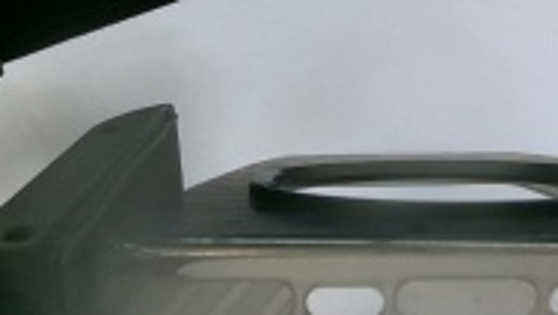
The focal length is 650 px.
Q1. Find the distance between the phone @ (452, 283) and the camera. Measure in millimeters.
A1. roughly 68 millimetres

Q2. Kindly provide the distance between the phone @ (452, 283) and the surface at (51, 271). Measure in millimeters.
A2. roughly 40 millimetres

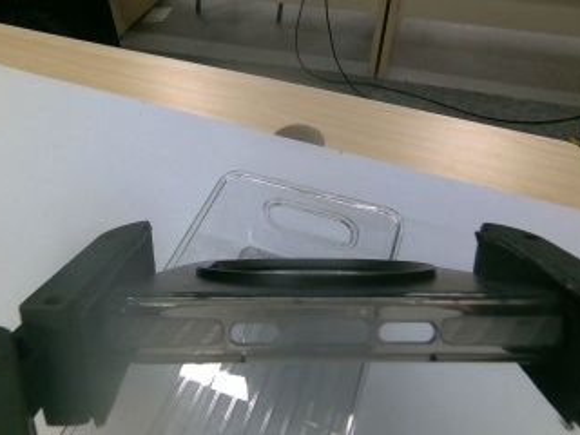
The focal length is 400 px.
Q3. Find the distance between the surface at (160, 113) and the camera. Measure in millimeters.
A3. roughly 365 millimetres

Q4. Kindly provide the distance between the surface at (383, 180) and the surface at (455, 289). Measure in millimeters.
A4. roughly 243 millimetres

